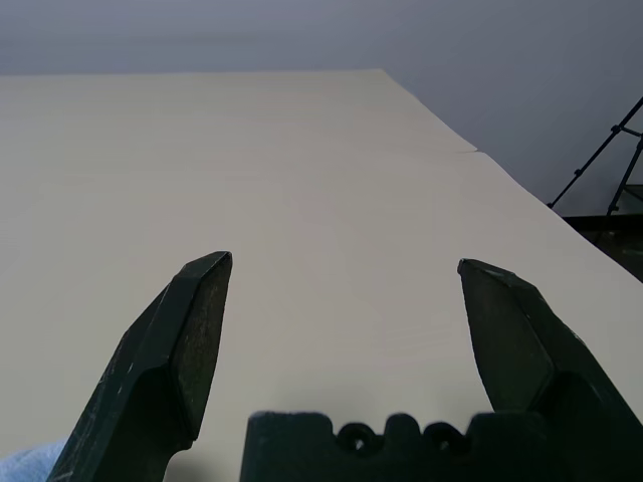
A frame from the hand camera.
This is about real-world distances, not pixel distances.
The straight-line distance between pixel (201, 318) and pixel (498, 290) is 74 mm.
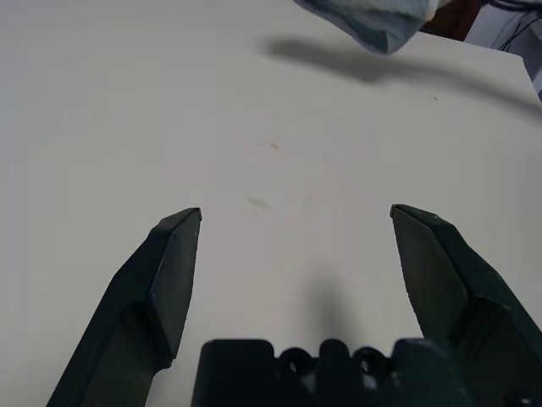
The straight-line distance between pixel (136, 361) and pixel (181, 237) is 37 mm.
